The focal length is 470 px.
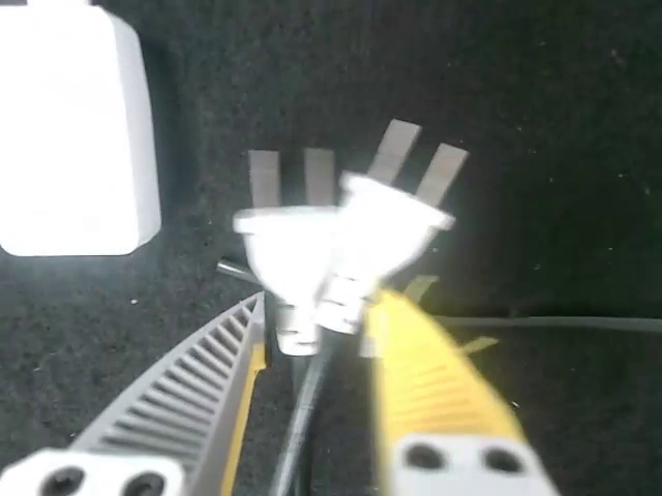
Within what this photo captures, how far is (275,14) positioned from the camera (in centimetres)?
10.9

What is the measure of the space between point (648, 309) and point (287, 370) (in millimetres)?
102

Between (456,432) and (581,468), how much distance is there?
9.6 centimetres

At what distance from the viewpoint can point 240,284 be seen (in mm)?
128

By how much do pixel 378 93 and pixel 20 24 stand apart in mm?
75

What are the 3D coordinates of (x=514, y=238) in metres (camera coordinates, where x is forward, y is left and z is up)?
(0.125, -0.052, 0.001)

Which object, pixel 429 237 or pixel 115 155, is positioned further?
pixel 429 237

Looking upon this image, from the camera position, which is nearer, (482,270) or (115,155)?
(115,155)

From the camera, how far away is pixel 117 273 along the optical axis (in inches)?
5.01

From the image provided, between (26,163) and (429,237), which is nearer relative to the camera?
(26,163)

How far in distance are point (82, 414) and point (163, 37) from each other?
4.31 inches

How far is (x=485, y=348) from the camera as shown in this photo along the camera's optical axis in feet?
0.440

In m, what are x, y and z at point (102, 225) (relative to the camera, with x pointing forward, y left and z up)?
(0.103, 0.047, 0.003)

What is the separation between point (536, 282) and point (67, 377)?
0.443ft

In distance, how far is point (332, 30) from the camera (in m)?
0.110

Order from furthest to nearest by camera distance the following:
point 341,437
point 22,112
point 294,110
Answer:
point 341,437
point 294,110
point 22,112

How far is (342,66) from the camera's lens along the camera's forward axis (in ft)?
0.367

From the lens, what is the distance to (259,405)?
0.139 metres

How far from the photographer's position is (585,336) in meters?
0.133

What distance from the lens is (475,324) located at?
0.132 meters

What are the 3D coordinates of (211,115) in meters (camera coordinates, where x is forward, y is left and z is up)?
(0.115, 0.026, 0.031)

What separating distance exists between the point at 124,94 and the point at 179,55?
0.019m

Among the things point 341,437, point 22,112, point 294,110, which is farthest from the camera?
point 341,437
